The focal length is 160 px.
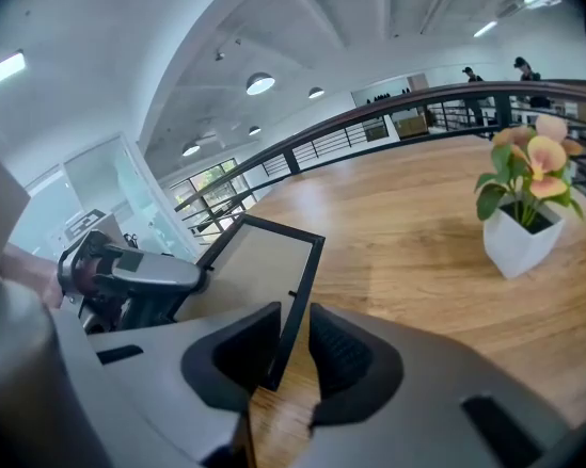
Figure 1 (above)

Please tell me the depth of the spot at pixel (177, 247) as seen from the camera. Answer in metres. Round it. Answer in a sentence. Relative to the camera, the spot at pixel (177, 247) sits at a depth of 2.4 meters.
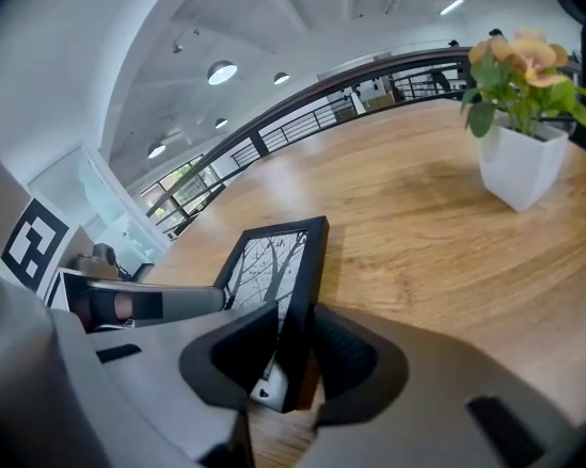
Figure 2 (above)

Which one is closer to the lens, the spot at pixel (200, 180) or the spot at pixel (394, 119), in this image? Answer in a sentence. Weighing the spot at pixel (200, 180) against the spot at pixel (394, 119) for camera distance, the nearer is the spot at pixel (394, 119).
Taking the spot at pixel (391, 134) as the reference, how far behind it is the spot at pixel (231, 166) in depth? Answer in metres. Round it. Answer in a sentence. The additional distance from the camera to the spot at pixel (231, 166), beyond the spot at pixel (391, 134), is 5.5 meters.
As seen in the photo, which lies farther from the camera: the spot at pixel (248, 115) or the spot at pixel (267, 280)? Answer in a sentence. Seen from the camera, of the spot at pixel (248, 115) and the spot at pixel (267, 280) the further one is the spot at pixel (248, 115).
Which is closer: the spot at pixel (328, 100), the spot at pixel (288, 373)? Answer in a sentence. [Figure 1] Of the spot at pixel (328, 100) and the spot at pixel (288, 373), the one in front from the camera's view is the spot at pixel (288, 373).
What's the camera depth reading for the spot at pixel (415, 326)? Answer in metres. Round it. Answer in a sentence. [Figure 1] The spot at pixel (415, 326) sits 0.1 meters from the camera.
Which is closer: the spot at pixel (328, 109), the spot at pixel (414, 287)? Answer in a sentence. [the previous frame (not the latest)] Measured from the camera, the closer of the spot at pixel (328, 109) and the spot at pixel (414, 287) is the spot at pixel (414, 287).
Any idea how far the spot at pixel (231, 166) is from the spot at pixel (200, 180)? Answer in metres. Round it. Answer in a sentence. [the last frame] The distance of the spot at pixel (231, 166) from the spot at pixel (200, 180) is about 1.4 meters.
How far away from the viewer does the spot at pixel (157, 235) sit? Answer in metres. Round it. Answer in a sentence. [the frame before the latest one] The spot at pixel (157, 235) has a depth from the camera of 2.5 meters.
